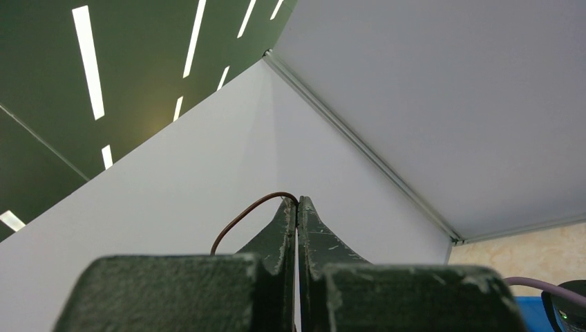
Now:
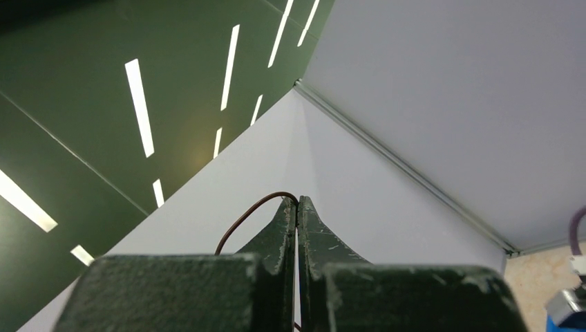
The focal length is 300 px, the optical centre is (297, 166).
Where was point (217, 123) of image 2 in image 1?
[178, 90]
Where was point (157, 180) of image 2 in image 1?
[107, 146]
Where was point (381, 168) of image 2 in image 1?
[345, 151]
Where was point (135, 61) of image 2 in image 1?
[85, 8]
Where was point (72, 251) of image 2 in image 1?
[1, 216]
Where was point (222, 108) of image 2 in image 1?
[184, 75]
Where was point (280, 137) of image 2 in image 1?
[244, 109]
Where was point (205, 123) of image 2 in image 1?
[164, 88]
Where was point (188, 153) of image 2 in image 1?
[144, 120]
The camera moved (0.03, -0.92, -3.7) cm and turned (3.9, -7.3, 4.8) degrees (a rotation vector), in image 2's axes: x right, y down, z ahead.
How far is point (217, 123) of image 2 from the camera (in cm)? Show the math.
Same point in image 1: (178, 90)
Lens distortion: small
Without the rotation = (178, 90) rotated by (-3.9, 7.3, -4.8) degrees = (217, 122)
Disparity in y = 122 - 123 = -1 px, too small to triangulate
Depth by eye ≈ 334.5 cm
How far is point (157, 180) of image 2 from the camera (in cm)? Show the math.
Same point in image 1: (107, 146)
Lens distortion: small
Without the rotation = (107, 146) rotated by (-3.9, 7.3, -4.8) degrees = (157, 180)
Disparity in x = 157 - 157 = 0 px, too small to triangulate
Depth by eye ≈ 300.7 cm
